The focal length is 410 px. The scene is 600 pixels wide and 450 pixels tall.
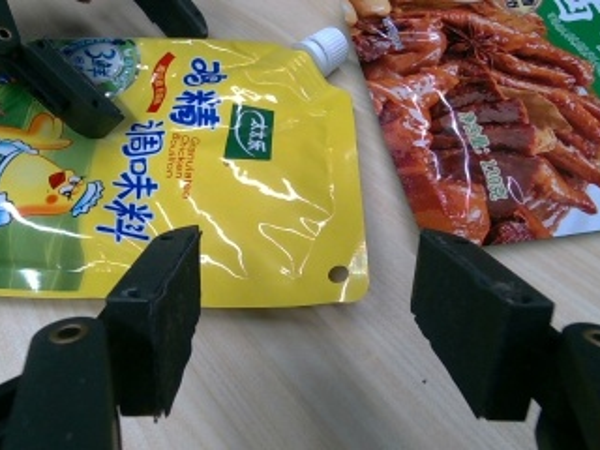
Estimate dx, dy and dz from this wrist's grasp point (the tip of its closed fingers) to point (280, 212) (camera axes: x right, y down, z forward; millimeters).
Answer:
(-7, -13, 43)

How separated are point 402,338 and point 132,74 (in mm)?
163

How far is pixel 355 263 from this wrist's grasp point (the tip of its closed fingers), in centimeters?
4.4

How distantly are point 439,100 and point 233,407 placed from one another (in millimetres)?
157

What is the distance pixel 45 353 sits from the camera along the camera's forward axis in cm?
5.7

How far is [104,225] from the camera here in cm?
15.2

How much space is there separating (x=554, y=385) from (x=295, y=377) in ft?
0.285

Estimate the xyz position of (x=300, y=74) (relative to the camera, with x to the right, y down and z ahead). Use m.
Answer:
(0.000, -0.070, 0.188)

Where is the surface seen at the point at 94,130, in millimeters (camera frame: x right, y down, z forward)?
(-86, -40, 163)

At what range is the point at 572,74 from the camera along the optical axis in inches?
7.77

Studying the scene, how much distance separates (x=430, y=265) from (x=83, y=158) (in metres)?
0.142

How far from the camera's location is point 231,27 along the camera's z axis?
23.2cm

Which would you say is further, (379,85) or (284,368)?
(379,85)

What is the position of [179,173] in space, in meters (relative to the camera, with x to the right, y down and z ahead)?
(-0.049, -0.021, 0.160)

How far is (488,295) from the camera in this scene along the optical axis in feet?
0.248

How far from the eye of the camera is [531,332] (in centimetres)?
7.1

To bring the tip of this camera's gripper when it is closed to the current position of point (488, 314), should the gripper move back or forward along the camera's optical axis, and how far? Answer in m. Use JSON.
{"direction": "back", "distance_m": 0.037}

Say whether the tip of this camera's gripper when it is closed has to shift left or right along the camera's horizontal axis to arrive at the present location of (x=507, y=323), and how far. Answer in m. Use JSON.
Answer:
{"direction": "right", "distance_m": 0.035}

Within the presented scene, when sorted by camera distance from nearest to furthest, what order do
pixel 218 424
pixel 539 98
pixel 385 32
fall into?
pixel 218 424, pixel 539 98, pixel 385 32

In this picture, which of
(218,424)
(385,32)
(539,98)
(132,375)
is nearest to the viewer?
(132,375)

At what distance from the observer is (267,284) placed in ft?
0.480

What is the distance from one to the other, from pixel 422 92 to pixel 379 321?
0.109 meters

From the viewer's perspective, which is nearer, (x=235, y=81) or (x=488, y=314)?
(x=488, y=314)

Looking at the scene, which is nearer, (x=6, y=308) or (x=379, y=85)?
(x=6, y=308)

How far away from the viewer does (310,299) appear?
14.5cm

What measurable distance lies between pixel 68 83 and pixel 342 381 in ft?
0.498

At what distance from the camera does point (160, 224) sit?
152 mm
